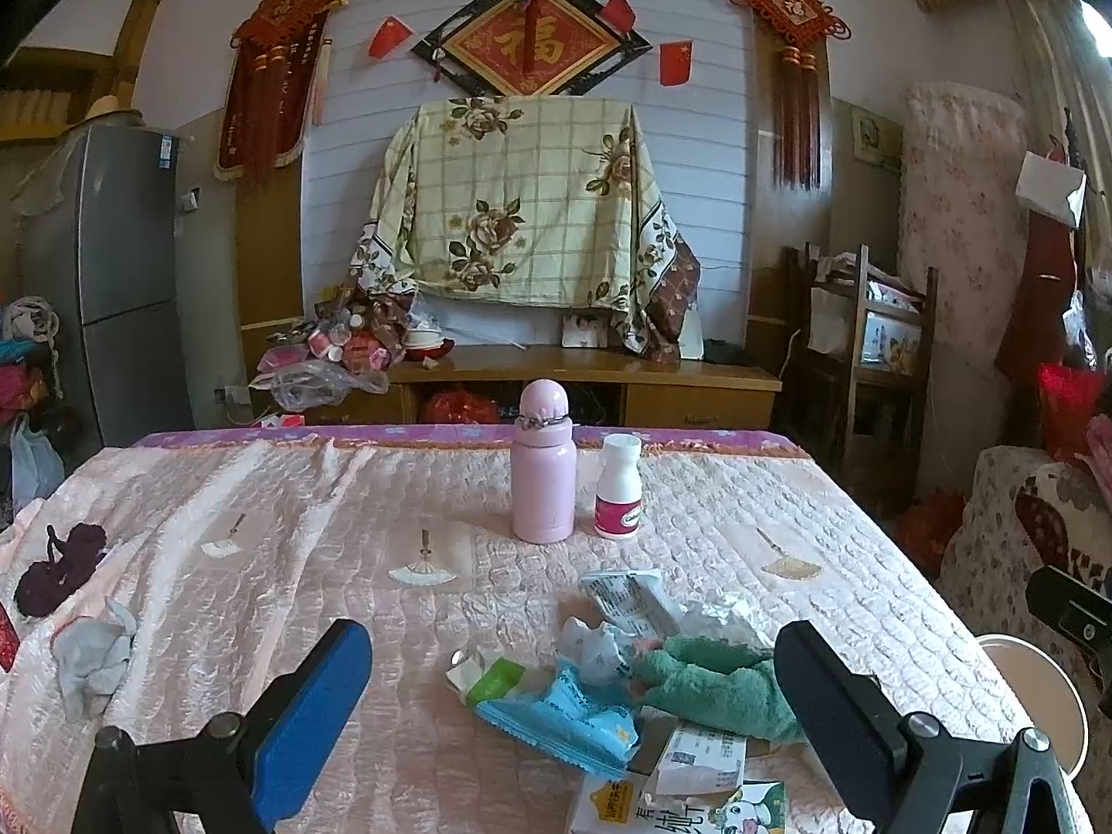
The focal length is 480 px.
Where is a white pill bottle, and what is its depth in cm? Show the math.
Pixel: (620, 499)
Endpoints: (618, 434), (618, 536)
Size in the image = 536 - 434 = 102 px
Physical size: about 11.0 cm
Depth = focal length * physical size / size in the image = 480 * 11.0 / 102 = 51.8 cm
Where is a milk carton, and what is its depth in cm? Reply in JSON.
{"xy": [680, 811], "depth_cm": 20.0}
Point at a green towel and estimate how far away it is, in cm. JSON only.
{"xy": [716, 685], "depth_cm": 25.3}
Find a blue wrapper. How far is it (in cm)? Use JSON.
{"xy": [562, 716], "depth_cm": 22.8}
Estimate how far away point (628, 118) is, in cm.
123.3
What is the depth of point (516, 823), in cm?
22.7
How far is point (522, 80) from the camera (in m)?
1.244
